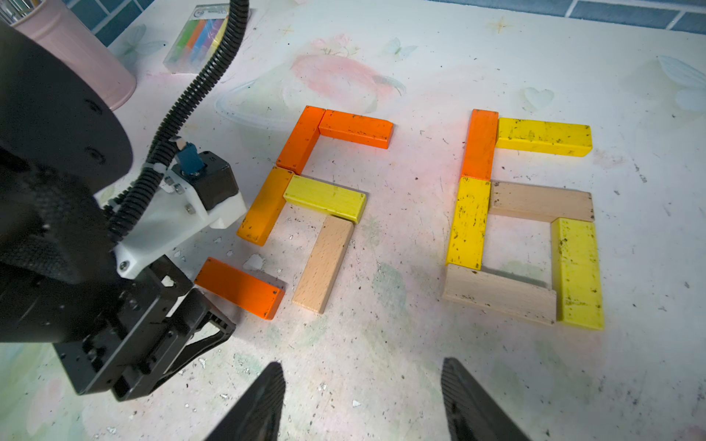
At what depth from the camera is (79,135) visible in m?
0.088

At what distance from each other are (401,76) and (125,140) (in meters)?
0.337

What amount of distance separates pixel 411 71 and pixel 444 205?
0.201m

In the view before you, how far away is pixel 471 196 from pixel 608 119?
7.57 inches

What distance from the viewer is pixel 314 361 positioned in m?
0.227

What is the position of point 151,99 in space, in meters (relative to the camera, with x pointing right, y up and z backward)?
(-0.330, 0.194, -0.398)

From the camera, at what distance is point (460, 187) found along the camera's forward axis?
25.7 cm

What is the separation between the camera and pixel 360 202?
0.267m

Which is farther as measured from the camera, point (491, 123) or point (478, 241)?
point (491, 123)

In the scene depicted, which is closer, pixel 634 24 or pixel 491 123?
pixel 491 123

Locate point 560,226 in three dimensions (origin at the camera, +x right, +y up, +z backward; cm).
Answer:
(19.1, 0.2, -23.1)

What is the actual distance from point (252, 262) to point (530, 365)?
27.5 cm

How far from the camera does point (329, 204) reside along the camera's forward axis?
0.270 m

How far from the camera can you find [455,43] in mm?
358

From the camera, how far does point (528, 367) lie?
205 mm

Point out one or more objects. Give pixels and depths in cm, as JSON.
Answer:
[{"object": "table", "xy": [420, 362], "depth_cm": 21.6}]

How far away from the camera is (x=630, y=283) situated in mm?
220

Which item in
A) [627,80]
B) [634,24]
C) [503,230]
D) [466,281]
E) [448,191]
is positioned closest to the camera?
[466,281]
